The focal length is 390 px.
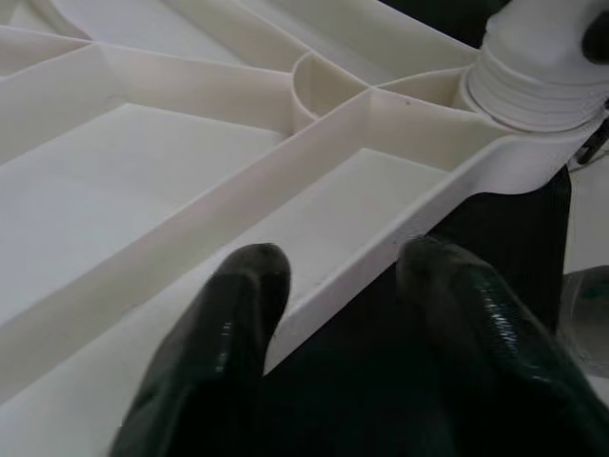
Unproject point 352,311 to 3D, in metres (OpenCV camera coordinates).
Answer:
(0.018, 0.033, 0.154)

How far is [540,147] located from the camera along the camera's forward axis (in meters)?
0.186

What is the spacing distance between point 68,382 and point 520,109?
222mm

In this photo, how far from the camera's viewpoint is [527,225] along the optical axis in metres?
0.197

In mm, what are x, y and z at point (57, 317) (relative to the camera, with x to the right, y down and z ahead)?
(-80, 29, 124)

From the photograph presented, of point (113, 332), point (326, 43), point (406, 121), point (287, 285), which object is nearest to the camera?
point (287, 285)

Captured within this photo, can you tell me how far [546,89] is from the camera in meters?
0.175

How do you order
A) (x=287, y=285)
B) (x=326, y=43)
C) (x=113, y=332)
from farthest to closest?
(x=326, y=43)
(x=113, y=332)
(x=287, y=285)

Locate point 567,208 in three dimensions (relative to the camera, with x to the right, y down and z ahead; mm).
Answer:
(143, -11, 209)

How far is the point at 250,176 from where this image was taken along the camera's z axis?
0.159 metres

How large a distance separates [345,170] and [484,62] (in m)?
0.087

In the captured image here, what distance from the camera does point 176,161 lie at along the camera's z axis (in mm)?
198

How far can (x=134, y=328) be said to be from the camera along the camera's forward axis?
14.0 cm

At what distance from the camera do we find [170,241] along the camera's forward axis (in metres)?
0.142

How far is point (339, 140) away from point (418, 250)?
11.3 centimetres

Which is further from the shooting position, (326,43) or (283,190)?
(326,43)

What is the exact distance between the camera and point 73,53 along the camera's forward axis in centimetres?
19.8

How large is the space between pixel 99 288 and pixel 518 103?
199mm

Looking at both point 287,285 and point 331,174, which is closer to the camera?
point 287,285

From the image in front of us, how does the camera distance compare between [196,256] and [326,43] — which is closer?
[196,256]

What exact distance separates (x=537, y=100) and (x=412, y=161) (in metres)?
0.063

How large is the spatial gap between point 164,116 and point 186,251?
0.352 ft

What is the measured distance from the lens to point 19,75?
0.613 ft
